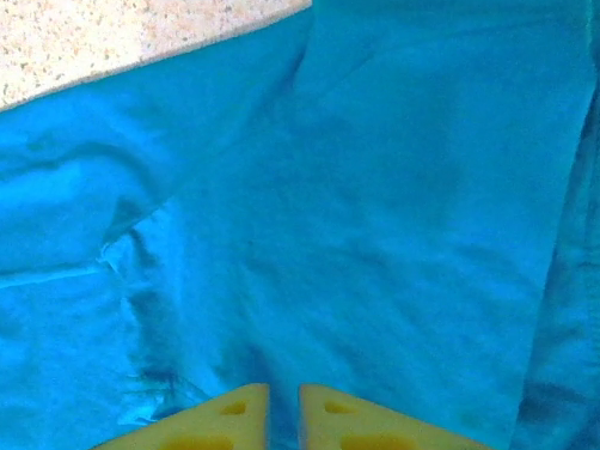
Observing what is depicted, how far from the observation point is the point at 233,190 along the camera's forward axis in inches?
7.93

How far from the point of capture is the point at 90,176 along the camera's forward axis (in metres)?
0.231

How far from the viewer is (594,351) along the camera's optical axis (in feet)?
0.505

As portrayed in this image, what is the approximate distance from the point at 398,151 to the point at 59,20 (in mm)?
203

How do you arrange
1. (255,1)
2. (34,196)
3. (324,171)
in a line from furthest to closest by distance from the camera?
(34,196) > (255,1) > (324,171)

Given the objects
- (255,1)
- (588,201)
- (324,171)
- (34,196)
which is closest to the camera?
(588,201)

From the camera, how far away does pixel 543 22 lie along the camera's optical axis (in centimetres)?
16.5

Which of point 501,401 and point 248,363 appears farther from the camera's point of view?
point 248,363

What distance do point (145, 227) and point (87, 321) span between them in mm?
58

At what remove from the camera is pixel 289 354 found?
188 millimetres

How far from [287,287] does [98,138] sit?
0.126m

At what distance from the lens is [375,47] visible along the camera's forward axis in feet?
0.606

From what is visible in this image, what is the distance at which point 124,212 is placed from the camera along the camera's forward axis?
0.222 meters

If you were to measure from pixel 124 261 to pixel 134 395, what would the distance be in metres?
0.063

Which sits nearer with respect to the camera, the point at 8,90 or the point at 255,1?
the point at 255,1

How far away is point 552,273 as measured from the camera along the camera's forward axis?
0.523 feet

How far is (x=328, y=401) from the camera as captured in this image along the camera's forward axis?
0.081 m

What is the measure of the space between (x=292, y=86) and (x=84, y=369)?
16.8 cm

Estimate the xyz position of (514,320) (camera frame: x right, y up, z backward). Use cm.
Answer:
(7.3, -3.3, -16.2)

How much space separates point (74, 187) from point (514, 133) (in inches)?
7.95

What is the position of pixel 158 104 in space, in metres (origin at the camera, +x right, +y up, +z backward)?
(-0.068, 0.057, -0.221)

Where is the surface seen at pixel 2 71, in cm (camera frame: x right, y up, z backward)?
(-17.4, 9.0, -26.5)
